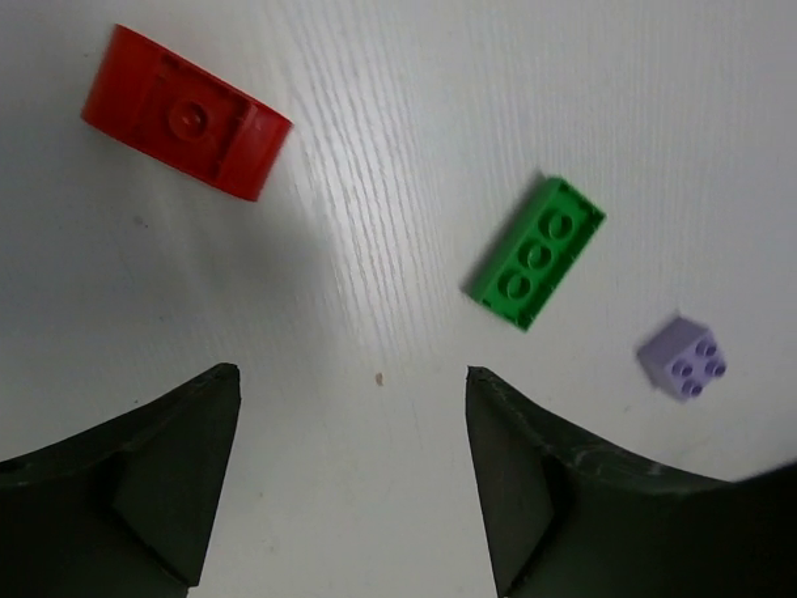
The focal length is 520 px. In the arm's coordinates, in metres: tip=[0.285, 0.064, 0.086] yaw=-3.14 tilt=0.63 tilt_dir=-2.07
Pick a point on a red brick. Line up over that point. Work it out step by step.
Red brick: at (185, 115)
Going straight down, the gripper lands at: (297, 302)
Gap right in the image ≈ -0.037 m
Gap up in the image ≈ 0.072 m
Image right, in the arm's axes = (cos(yaw), sin(yaw)) = (cos(-3.14), sin(-3.14)) = (-1.000, -0.002)
Image up, in the arm's axes = (-sin(yaw), cos(yaw)) = (0.002, -1.000)
Move = gap right * image right + gap up * image up = -0.037 * (-1.000, -0.002) + 0.072 * (0.002, -1.000) = (0.037, -0.072) m
New position = tip + move = (0.285, 0.064) + (0.037, -0.072) = (0.322, -0.008) m
Distance to move = sqrt(0.037^2 + (-0.072)^2) = 0.081 m
Lined up before moving (within 0.02 m)? 0.081 >= 0.02, so no
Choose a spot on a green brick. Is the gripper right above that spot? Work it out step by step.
Green brick: at (537, 253)
Going straight down, the gripper lands at: (297, 302)
Gap right in the image ≈ 0.108 m
Gap up in the image ≈ 0.016 m
Image right, in the arm's axes = (cos(yaw), sin(yaw)) = (cos(-3.14), sin(-3.14)) = (-1.000, -0.002)
Image up, in the arm's axes = (-sin(yaw), cos(yaw)) = (0.002, -1.000)
Move = gap right * image right + gap up * image up = 0.108 * (-1.000, -0.002) + 0.016 * (0.002, -1.000) = (-0.108, -0.016) m
New position = tip + move = (0.285, 0.064) + (-0.108, -0.016) = (0.177, 0.048) m
Distance to move = sqrt((-0.108)^2 + (-0.016)^2) = 0.109 m
Lined up (within 0.02 m)? 0.109 >= 0.02, so no
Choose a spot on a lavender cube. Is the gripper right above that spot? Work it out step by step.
Lavender cube: at (681, 357)
Going straight down, the gripper lands at: (297, 302)
Gap right in the image ≈ 0.192 m
Gap up in the image ≈ -0.041 m
Image right, in the arm's axes = (cos(yaw), sin(yaw)) = (cos(-3.14), sin(-3.14)) = (-1.000, -0.002)
Image up, in the arm's axes = (-sin(yaw), cos(yaw)) = (0.002, -1.000)
Move = gap right * image right + gap up * image up = 0.192 * (-1.000, -0.002) + (-0.041) * (0.002, -1.000) = (-0.192, 0.041) m
New position = tip + move = (0.285, 0.064) + (-0.192, 0.041) = (0.093, 0.105) m
Distance to move = sqrt((-0.192)^2 + 0.041^2) = 0.196 m
Lined up (within 0.02 m)? 0.196 >= 0.02, so no
